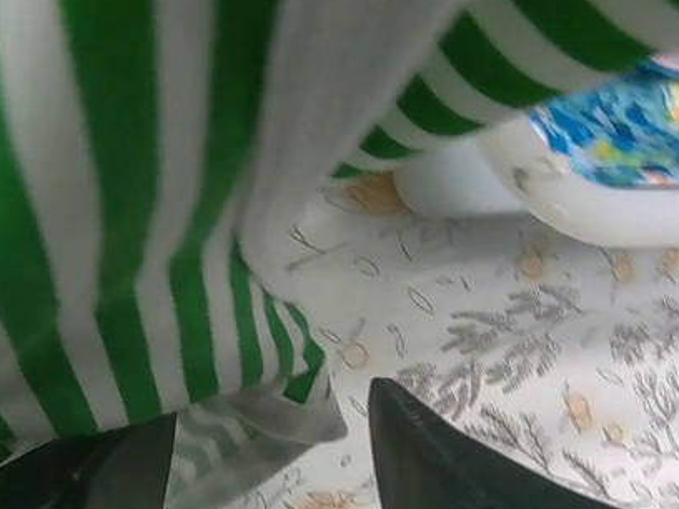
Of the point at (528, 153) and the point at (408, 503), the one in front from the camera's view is the point at (408, 503).
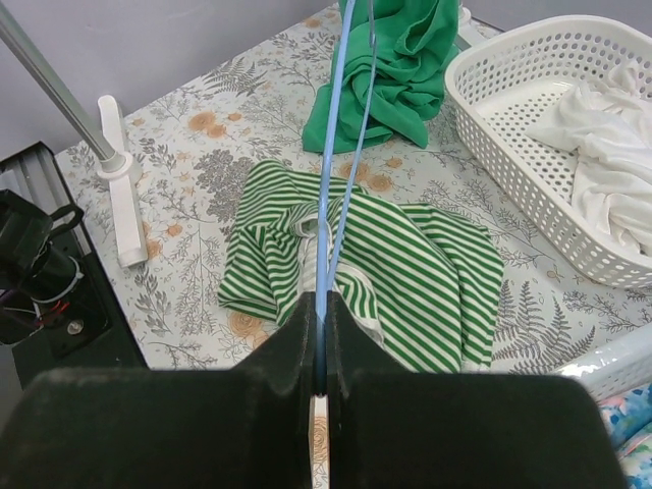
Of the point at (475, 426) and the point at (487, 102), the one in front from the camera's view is the point at (475, 426).
